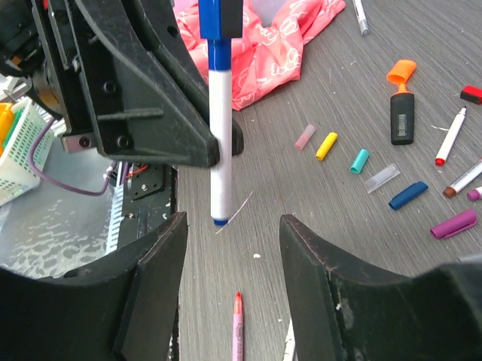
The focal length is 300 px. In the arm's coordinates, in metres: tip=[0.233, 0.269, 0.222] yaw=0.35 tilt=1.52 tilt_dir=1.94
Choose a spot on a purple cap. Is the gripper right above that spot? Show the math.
Purple cap: at (465, 219)
Going straight down, the gripper lands at: (232, 219)
Error right in the image ≈ 0.161 m
Error up in the image ≈ 0.065 m
Image right, in the arm's axes = (cos(yaw), sin(yaw)) = (cos(0.35), sin(0.35)) = (0.939, 0.343)
Image up, in the arm's axes = (-sin(yaw), cos(yaw)) = (-0.343, 0.939)
Move = error right × image right + error up × image up = 0.161 × (0.939, 0.343) + 0.065 × (-0.343, 0.939) = (0.129, 0.116) m
Goal = tip + move = (0.233, 0.269) + (0.129, 0.116) = (0.362, 0.385) m
Length of the move = √(0.129² + 0.116²) = 0.173 m
Lined up (within 0.02 m)? 0.173 ≥ 0.02, so no
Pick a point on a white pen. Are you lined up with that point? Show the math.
White pen: at (442, 154)
Going straight down, the gripper lands at: (232, 219)
Error right in the image ≈ 0.171 m
Error up in the image ≈ 0.145 m
Image right, in the arm's axes = (cos(yaw), sin(yaw)) = (cos(0.35), sin(0.35)) = (0.939, 0.343)
Image up, in the arm's axes = (-sin(yaw), cos(yaw)) = (-0.343, 0.939)
Move = error right × image right + error up × image up = 0.171 × (0.939, 0.343) + 0.145 × (-0.343, 0.939) = (0.111, 0.195) m
Goal = tip + move = (0.233, 0.269) + (0.111, 0.195) = (0.344, 0.464) m
Length of the move = √(0.111² + 0.195²) = 0.224 m
Lined up (within 0.02 m)? 0.224 ≥ 0.02, so no
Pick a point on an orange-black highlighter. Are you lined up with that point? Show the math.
Orange-black highlighter: at (402, 101)
Going straight down, the gripper lands at: (232, 219)
Error right in the image ≈ 0.157 m
Error up in the image ≈ 0.232 m
Image right, in the arm's axes = (cos(yaw), sin(yaw)) = (cos(0.35), sin(0.35)) = (0.939, 0.343)
Image up, in the arm's axes = (-sin(yaw), cos(yaw)) = (-0.343, 0.939)
Move = error right × image right + error up × image up = 0.157 × (0.939, 0.343) + 0.232 × (-0.343, 0.939) = (0.068, 0.272) m
Goal = tip + move = (0.233, 0.269) + (0.068, 0.272) = (0.301, 0.541) m
Length of the move = √(0.068² + 0.272²) = 0.280 m
Lined up (within 0.02 m)? 0.280 ≥ 0.02, so no
